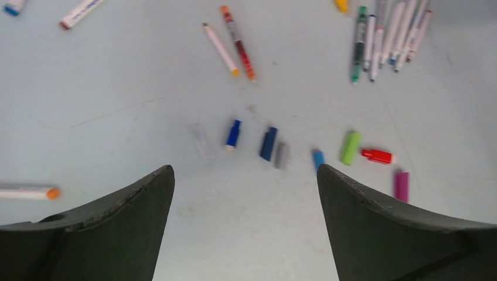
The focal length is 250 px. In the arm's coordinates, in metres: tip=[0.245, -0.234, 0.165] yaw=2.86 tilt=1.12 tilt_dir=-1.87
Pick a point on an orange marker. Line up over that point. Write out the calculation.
Orange marker: at (237, 41)
Spot straight below the gripper: (243, 186)
Offset right in the picture ≈ -0.010 m
Offset up in the picture ≈ 0.189 m
Picture right, in the arm's axes = (cos(yaw), sin(yaw)) = (cos(2.86), sin(2.86)) = (-0.961, 0.278)
Picture up, in the arm's axes = (-sin(yaw), cos(yaw)) = (-0.278, -0.961)
Move = offset right × picture right + offset up × picture up = -0.010 × (-0.961, 0.278) + 0.189 × (-0.278, -0.961) = (-0.043, -0.184) m
Goal = tip + move = (0.245, -0.234) + (-0.043, -0.184) = (0.202, -0.418) m
Length of the move = √((-0.043)² + (-0.184)²) = 0.189 m
Lined up to begin with (within 0.02 m)? 0.189 ≥ 0.02, so no
